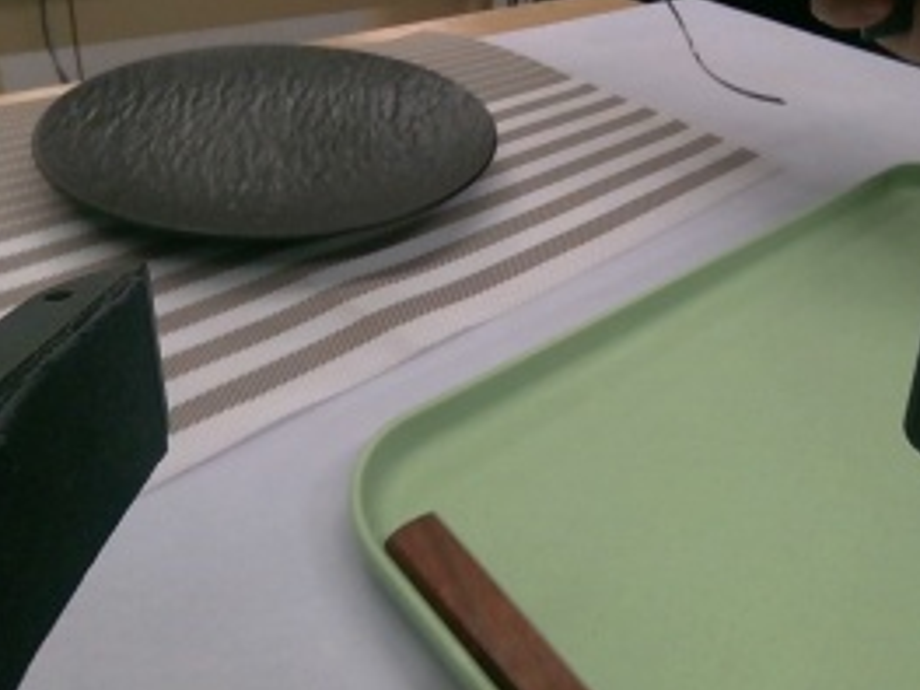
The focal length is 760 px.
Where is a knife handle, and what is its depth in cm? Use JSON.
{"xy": [484, 621], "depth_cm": 17.0}
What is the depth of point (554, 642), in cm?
18.0
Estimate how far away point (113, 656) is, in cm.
17.1
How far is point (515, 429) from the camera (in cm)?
23.4
